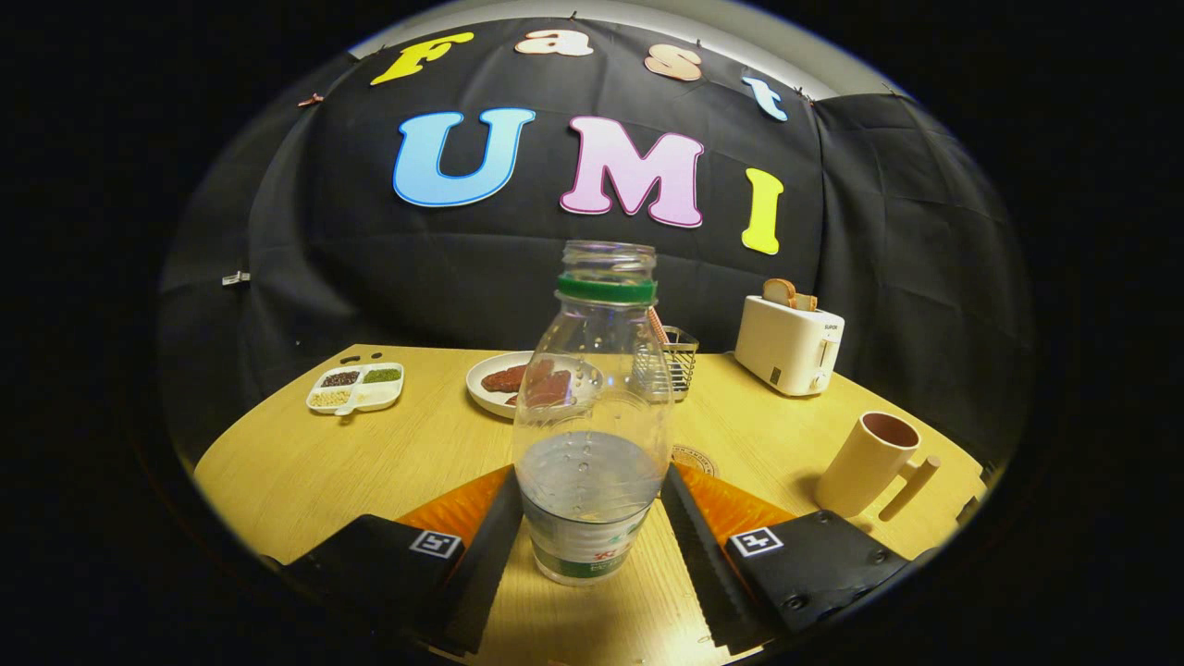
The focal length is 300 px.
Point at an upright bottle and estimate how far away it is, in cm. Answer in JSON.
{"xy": [592, 435], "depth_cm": 9.0}
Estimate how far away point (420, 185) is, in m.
0.465
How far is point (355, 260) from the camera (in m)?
0.476
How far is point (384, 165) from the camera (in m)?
0.418
